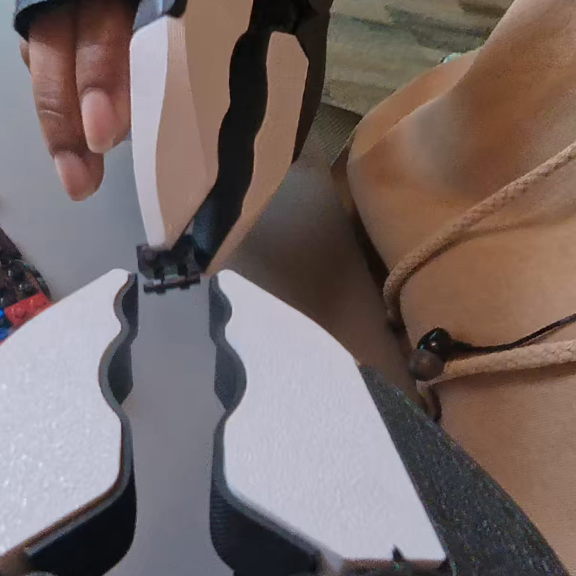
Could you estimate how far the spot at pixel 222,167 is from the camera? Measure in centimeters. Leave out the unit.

15.8

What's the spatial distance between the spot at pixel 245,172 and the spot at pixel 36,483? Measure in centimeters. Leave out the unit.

11.2

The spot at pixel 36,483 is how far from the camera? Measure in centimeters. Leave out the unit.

6.4

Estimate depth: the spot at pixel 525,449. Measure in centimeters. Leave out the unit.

19.8

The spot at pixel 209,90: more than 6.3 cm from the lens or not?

yes

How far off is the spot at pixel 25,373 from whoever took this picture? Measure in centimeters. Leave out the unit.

8.3

